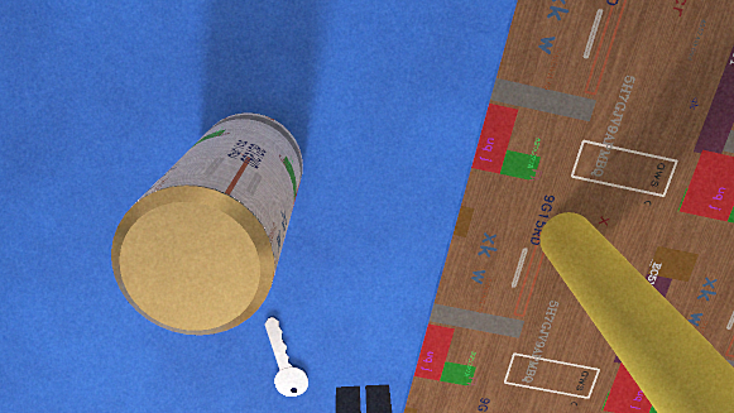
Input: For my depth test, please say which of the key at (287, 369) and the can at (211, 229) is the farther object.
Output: The more distant is the key.
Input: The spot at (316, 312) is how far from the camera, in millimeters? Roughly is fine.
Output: Maybe 368 millimetres.
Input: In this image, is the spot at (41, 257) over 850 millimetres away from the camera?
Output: no
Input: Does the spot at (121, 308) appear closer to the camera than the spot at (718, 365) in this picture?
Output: yes
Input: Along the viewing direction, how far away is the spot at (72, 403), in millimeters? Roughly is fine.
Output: It's roughly 384 millimetres from the lens.
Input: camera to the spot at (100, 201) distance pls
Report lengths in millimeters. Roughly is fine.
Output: I'd estimate 345 millimetres.
